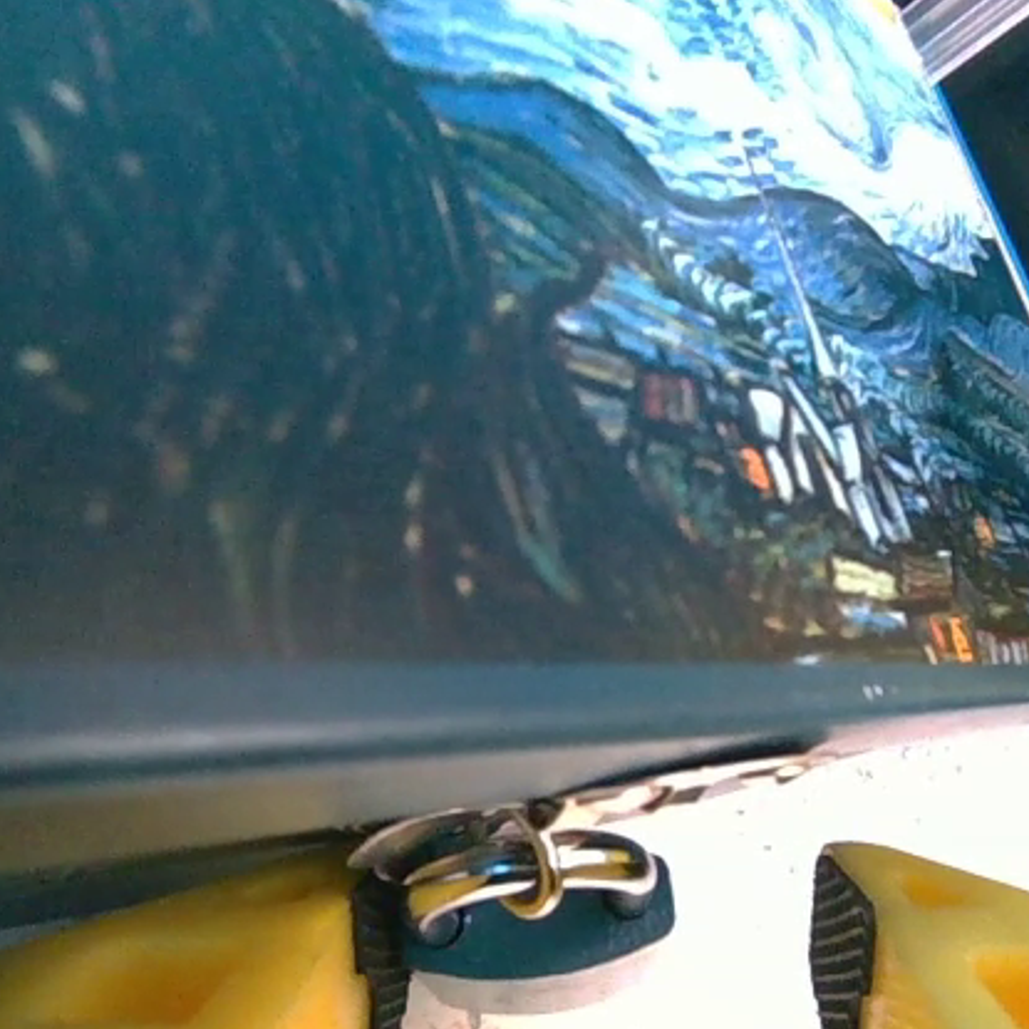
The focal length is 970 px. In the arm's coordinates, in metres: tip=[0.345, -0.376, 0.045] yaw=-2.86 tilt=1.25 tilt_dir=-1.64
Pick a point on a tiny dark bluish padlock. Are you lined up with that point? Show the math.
Tiny dark bluish padlock: pixel (536, 928)
Spot straight below the gripper: (608, 891)
Error right in the image ~ -0.010 m
Error up in the image ~ -0.005 m
Image right, in the arm's axes = (cos(yaw), sin(yaw)) = (cos(-2.86), sin(-2.86)) = (-0.961, -0.278)
Image up, in the arm's axes = (-sin(yaw), cos(yaw)) = (0.278, -0.961)
Move = error right * image right + error up * image up = -0.010 * (-0.961, -0.278) + (-0.005) * (0.278, -0.961) = (0.008, 0.008) m
Target = tip + move = (0.345, -0.376) + (0.008, 0.008) = (0.353, -0.368) m
Length of the move = sqrt(0.008**2 + 0.008**2) = 0.011 m
Lined up (within 0.02 m)? 0.011 < 0.02, so yes
